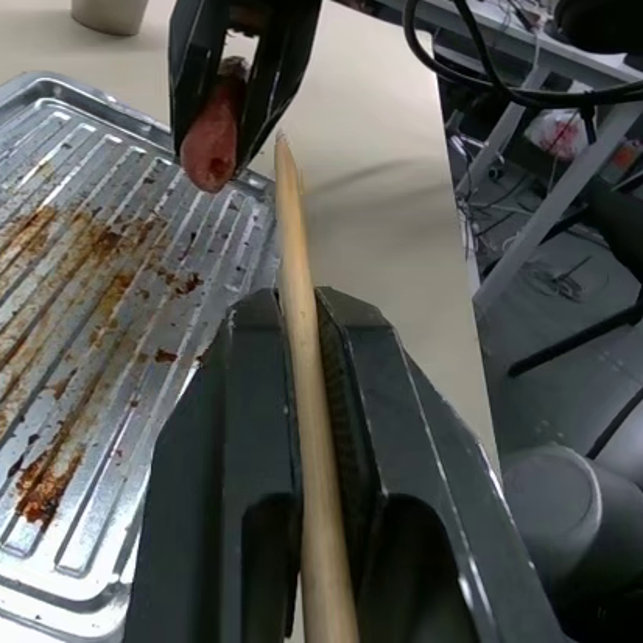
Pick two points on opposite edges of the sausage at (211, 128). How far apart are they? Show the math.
Physical span ≈ 3.9 cm
Edge pixels: (204, 188), (220, 66)
Apparent span = √((220 − 204)² + (188 − 66)²) = 123 px
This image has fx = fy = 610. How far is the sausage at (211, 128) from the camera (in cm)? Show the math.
Depth = focal length × physical span ÷ apparent span = 610 × 3.9 ÷ 123 = 19.3 cm
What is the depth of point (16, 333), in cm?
18.6
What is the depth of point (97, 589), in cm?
13.7
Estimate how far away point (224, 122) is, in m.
0.184
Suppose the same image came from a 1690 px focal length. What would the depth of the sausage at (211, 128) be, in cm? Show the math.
Depth = focal length × physical span ÷ apparent span = 1690 × 3.9 ÷ 123 = 53.6 cm
